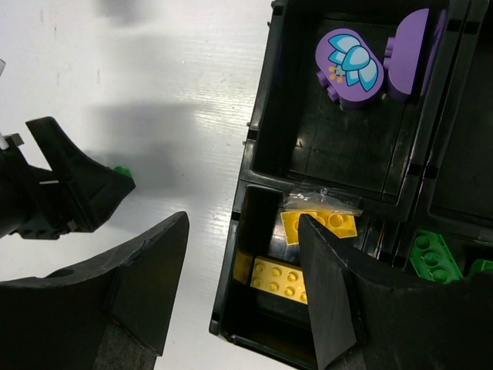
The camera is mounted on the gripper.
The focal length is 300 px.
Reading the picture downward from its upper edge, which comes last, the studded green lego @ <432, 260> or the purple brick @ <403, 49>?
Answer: The studded green lego.
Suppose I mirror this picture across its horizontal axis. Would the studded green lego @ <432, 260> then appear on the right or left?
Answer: Right.
